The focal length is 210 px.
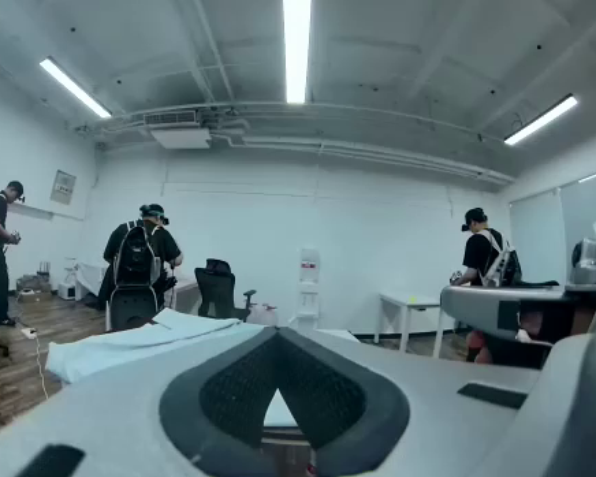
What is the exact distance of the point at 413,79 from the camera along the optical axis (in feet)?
7.648

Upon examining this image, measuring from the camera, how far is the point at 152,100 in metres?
2.312

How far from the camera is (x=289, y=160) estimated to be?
318.1cm

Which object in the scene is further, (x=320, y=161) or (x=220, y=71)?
(x=320, y=161)

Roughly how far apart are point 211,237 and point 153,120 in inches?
75.12

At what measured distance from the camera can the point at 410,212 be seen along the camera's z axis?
10.487 ft

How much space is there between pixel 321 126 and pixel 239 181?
156.1cm

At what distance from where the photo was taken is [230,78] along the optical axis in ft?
7.440

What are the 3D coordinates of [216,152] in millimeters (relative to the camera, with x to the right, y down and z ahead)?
(-1353, -1455, 3129)

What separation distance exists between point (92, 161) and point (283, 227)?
3.970m

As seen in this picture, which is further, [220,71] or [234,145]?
[234,145]

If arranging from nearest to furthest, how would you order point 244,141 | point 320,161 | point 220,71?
point 220,71 < point 244,141 < point 320,161

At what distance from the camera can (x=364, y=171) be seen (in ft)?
10.601

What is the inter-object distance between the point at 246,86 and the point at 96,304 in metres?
4.103

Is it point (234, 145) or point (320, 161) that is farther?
point (320, 161)

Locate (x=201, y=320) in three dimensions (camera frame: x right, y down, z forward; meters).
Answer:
(-0.549, 0.485, 1.080)

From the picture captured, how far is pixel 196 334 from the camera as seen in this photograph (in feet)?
2.845

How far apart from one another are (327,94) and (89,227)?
4.880 meters

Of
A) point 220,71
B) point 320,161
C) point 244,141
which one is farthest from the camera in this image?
point 320,161

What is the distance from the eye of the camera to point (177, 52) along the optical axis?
162.0cm

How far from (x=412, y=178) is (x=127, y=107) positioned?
491.4 centimetres

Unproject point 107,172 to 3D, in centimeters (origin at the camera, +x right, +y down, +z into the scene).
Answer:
(-369.5, -126.0, 293.4)

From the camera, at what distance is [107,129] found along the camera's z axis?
236.8 cm
